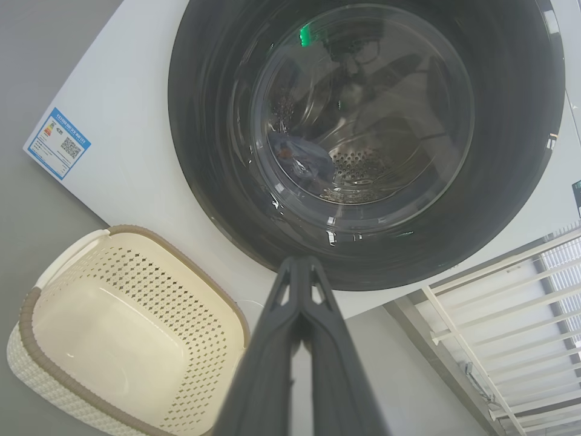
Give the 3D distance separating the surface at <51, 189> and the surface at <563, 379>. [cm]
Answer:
287.7 cm
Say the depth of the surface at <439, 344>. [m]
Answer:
1.767 m
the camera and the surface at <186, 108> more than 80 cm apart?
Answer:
No
